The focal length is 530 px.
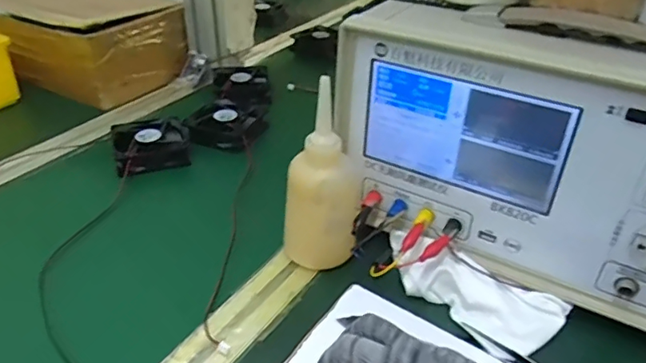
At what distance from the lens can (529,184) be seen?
404 millimetres

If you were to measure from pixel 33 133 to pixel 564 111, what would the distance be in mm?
680

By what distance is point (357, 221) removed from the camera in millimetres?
451

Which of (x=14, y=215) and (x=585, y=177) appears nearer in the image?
(x=585, y=177)

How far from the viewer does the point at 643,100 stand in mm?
328

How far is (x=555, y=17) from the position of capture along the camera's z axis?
38.6 centimetres

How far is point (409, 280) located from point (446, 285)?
0.097ft

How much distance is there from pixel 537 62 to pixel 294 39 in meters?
0.600

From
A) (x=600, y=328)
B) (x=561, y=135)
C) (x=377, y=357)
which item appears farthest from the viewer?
(x=600, y=328)

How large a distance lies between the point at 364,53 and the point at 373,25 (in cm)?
2.5

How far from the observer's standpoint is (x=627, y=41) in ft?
1.207

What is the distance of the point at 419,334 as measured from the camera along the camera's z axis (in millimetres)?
398

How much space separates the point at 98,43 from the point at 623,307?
2.040 ft

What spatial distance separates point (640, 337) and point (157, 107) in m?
0.604

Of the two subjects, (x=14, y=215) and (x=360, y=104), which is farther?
(x=14, y=215)

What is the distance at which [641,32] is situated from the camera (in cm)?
36.9

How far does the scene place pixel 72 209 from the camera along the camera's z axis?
596 millimetres

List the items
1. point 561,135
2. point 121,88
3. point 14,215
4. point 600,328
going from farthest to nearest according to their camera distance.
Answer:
point 121,88 > point 14,215 > point 600,328 > point 561,135

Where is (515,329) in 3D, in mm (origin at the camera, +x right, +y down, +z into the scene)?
(144, 111, 399)

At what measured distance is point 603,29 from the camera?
373mm

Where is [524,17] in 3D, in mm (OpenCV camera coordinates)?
(151, -123, 400)

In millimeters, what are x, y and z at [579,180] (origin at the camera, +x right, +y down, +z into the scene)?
(227, -1, 472)

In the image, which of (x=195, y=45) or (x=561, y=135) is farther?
(x=195, y=45)
